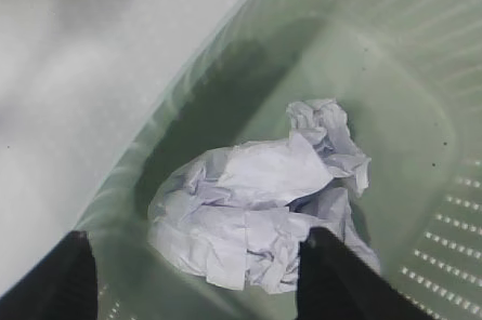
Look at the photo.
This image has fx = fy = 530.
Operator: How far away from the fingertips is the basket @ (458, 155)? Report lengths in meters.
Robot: 0.203 m
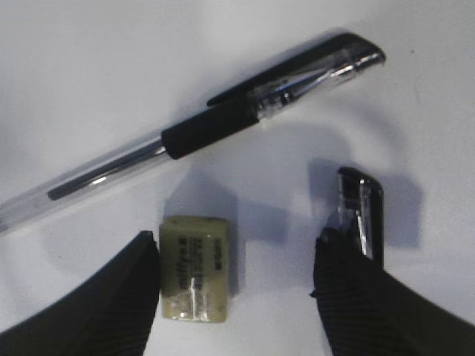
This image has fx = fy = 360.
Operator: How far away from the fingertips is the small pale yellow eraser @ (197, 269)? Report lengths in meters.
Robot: 0.015 m
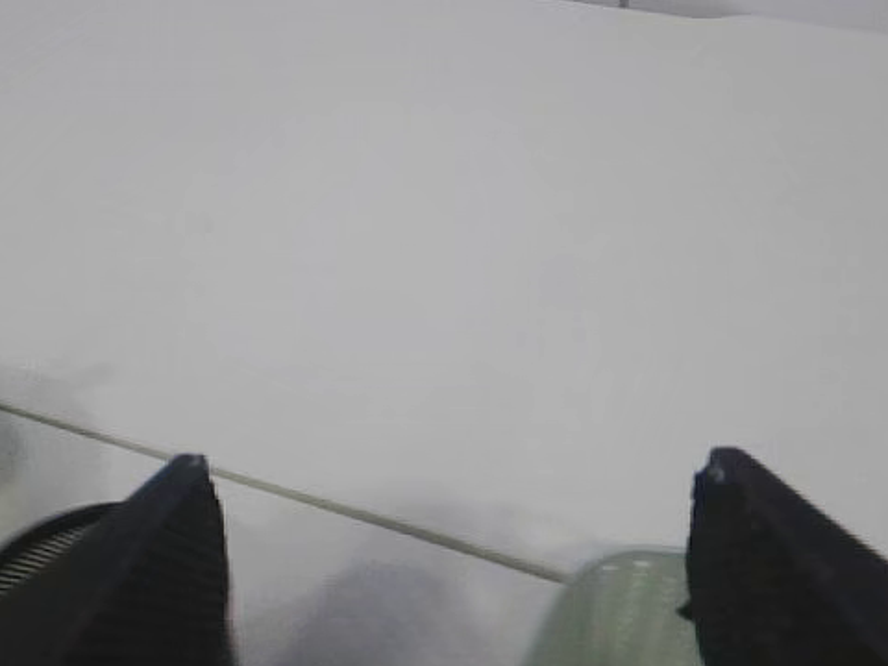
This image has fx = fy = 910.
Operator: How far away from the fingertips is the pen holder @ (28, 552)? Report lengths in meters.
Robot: 0.226 m
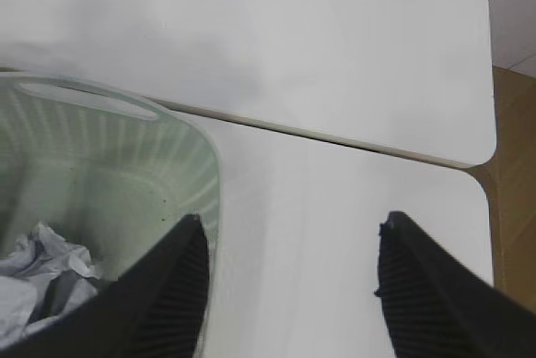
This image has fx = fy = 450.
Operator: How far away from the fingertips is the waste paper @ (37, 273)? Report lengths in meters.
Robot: 0.187 m
